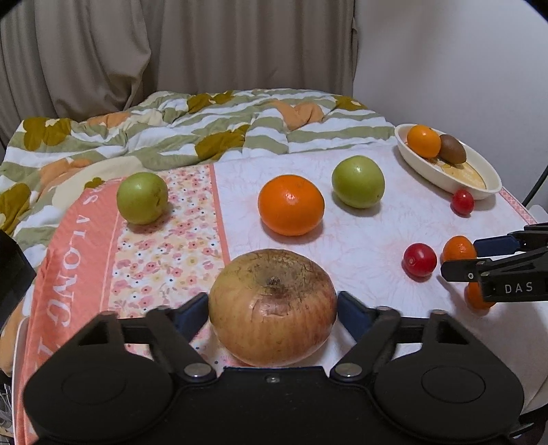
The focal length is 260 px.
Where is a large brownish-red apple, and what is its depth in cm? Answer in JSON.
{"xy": [273, 306], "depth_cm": 11.4}
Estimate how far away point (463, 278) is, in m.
0.16
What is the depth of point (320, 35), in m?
1.09
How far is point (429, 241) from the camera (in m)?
0.23
